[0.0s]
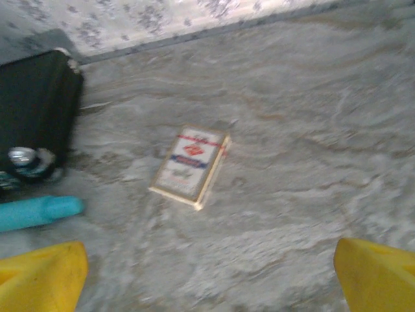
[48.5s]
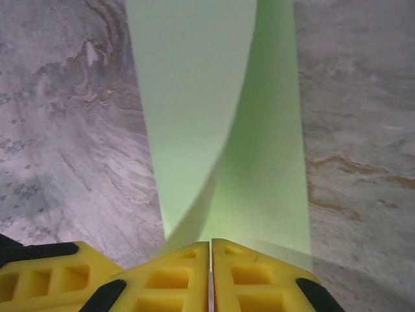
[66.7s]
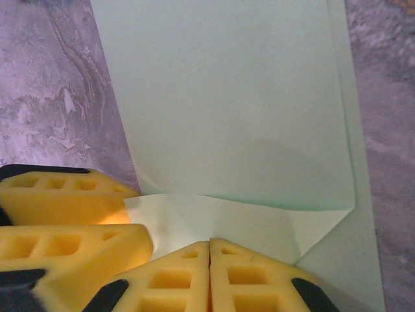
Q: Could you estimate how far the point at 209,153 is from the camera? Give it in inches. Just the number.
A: 3.4
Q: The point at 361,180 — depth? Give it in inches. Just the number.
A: 2.1
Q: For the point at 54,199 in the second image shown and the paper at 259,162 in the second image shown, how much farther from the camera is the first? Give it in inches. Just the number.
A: 16.6
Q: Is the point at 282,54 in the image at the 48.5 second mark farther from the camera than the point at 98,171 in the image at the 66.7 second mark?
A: No
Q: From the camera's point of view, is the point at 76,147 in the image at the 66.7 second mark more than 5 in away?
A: Yes
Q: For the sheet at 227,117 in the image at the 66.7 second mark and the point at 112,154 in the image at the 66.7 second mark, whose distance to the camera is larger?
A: point at 112,154 in the image at the 66.7 second mark
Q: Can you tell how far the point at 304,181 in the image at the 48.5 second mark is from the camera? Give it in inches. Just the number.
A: 3.6
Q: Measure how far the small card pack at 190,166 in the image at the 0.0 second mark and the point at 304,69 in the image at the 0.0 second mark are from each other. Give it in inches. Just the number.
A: 8.0
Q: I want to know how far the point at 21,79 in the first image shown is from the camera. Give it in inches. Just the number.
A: 13.9
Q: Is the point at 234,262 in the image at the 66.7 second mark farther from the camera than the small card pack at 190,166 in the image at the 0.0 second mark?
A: No
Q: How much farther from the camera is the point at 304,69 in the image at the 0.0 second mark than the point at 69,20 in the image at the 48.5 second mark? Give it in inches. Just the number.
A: 4.6
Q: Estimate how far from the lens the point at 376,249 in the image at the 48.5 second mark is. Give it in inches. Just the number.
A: 3.1
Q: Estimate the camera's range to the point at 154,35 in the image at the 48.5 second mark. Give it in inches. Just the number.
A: 5.3
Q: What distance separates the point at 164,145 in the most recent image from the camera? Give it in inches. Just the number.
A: 4.1
